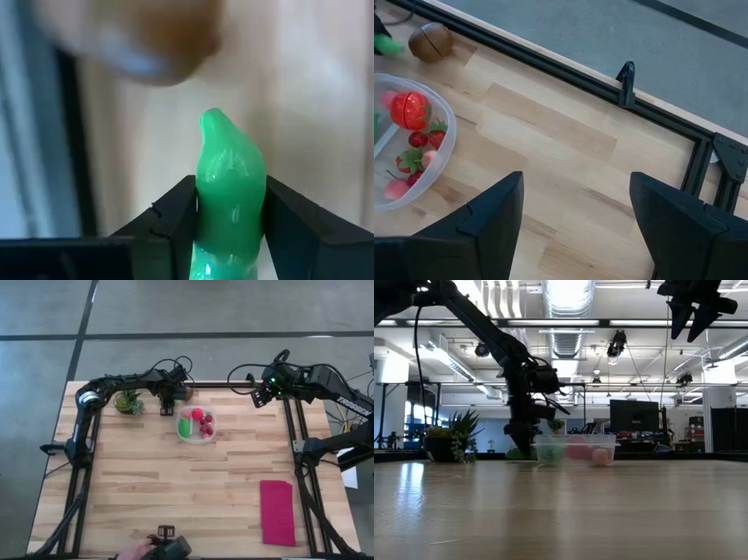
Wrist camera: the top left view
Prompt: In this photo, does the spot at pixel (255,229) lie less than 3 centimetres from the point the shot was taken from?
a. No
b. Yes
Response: a. No

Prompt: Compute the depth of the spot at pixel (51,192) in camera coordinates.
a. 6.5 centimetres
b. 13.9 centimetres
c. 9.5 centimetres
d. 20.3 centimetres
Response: b. 13.9 centimetres

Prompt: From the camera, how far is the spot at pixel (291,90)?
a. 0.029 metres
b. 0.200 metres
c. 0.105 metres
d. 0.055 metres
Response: c. 0.105 metres

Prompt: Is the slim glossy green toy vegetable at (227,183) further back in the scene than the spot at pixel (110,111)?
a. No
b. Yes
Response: a. No

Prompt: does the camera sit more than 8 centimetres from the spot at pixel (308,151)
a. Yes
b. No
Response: a. Yes

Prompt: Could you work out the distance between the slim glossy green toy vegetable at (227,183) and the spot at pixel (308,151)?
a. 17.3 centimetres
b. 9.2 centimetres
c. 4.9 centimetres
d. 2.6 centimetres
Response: c. 4.9 centimetres

